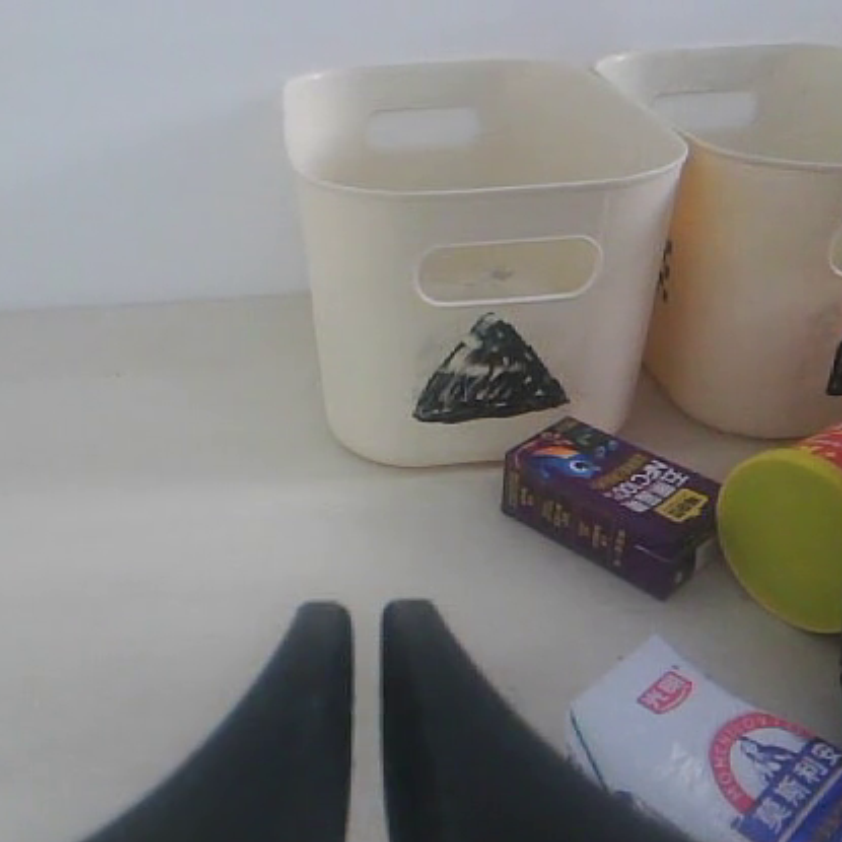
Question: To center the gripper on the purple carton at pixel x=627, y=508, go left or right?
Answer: right

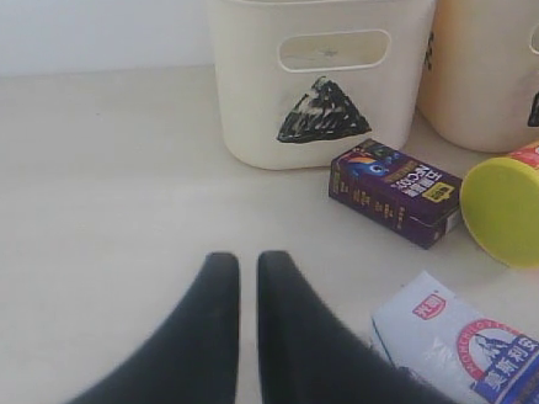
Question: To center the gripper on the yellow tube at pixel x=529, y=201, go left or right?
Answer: right

